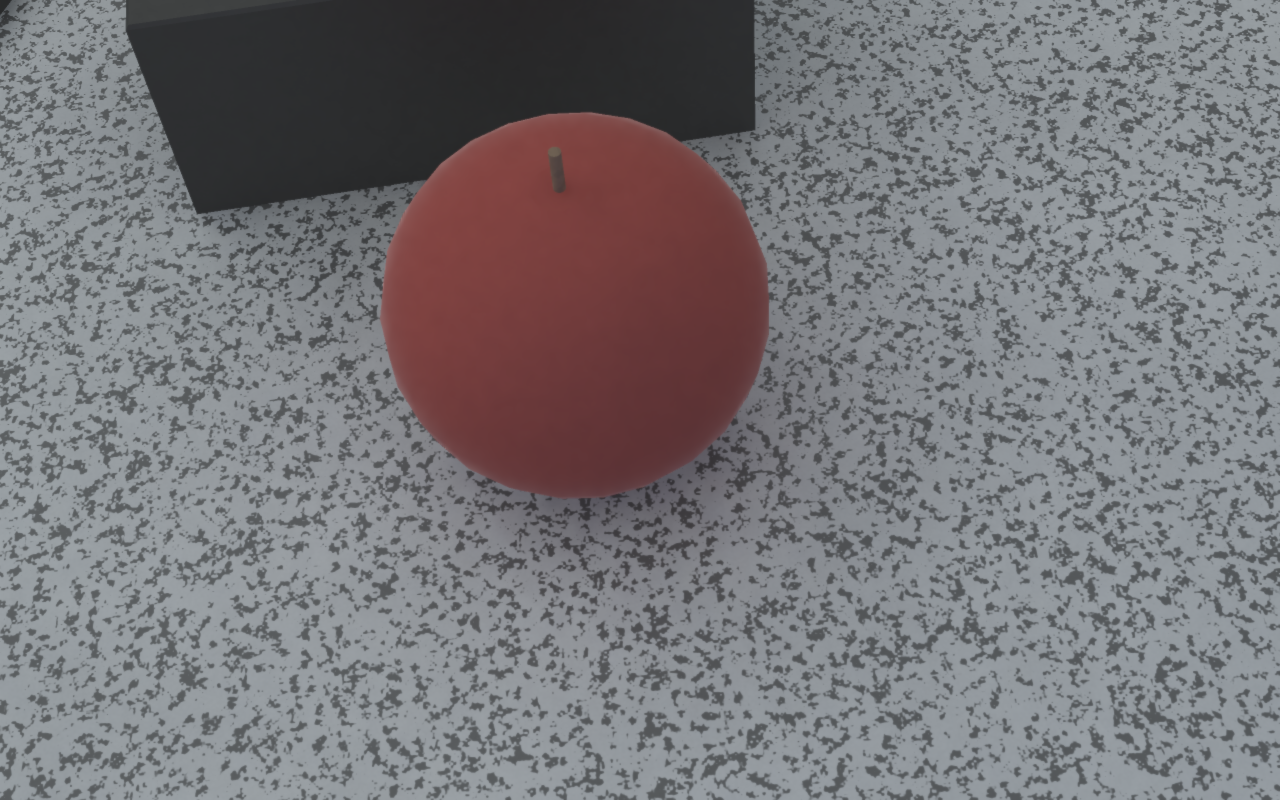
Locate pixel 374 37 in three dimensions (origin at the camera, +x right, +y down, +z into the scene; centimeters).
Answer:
(-5.9, -8.1, 41.7)

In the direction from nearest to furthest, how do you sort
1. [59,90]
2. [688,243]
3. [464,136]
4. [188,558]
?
[688,243], [188,558], [464,136], [59,90]

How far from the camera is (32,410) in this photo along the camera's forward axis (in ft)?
1.395

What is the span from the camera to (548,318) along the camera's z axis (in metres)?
0.347

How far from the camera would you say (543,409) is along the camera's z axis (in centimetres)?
35.3

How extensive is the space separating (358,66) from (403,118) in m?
0.020

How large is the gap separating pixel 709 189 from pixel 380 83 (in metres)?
0.100

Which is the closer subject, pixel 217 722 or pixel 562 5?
pixel 217 722

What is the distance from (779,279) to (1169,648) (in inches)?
4.83

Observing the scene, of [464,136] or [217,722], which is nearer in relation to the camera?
[217,722]

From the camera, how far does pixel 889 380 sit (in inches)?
16.39

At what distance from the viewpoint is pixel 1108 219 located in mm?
439

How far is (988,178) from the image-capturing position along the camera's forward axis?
0.448 meters

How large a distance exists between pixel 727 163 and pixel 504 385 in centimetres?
12.6

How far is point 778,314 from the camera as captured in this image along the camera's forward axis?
0.429 m

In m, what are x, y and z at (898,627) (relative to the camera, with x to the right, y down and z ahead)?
(0.053, 0.046, 0.381)

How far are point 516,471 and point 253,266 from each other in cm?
11.3

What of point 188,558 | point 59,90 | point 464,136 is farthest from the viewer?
point 59,90

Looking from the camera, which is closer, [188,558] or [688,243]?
[688,243]

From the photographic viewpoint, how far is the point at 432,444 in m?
0.414

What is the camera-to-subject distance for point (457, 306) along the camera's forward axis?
13.92 inches

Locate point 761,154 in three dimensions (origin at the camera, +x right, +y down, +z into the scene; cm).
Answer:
(3.0, -6.0, 45.7)

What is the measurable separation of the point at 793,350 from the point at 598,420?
0.268ft
